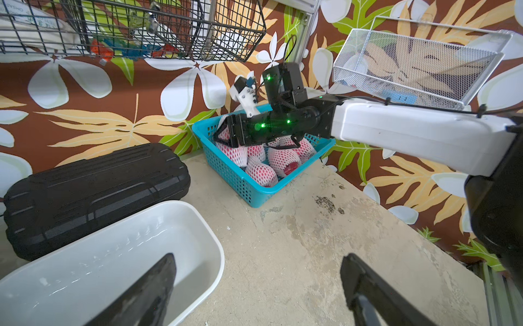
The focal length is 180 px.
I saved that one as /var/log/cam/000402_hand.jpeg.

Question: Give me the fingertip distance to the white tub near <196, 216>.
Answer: 248 millimetres

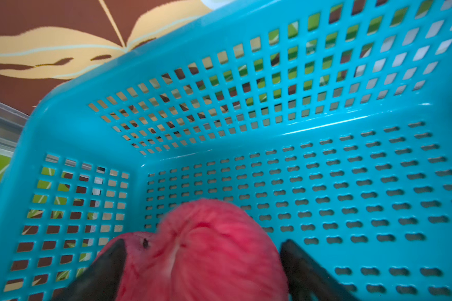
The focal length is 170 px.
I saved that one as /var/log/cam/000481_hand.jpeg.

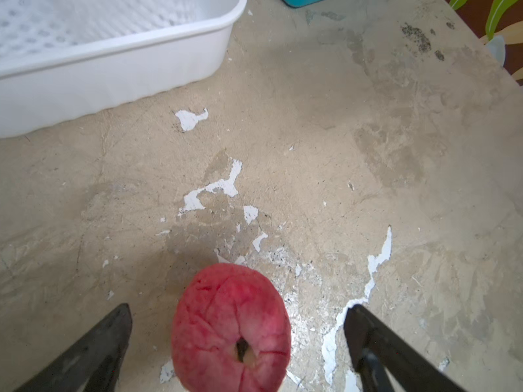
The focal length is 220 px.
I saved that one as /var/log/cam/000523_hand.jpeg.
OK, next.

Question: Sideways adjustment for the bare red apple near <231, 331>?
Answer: Left: 4 millimetres

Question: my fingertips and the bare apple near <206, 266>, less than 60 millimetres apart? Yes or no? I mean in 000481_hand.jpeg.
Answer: Yes

